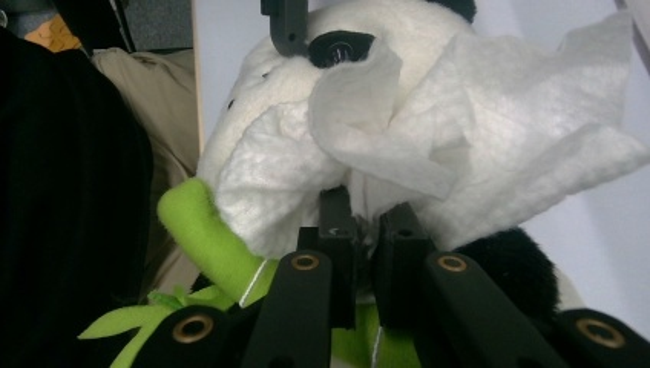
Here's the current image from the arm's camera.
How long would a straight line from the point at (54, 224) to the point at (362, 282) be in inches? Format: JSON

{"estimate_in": 10.2}

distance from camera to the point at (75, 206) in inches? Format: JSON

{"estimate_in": 10.0}

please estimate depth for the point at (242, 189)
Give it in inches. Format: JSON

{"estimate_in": 3.7}

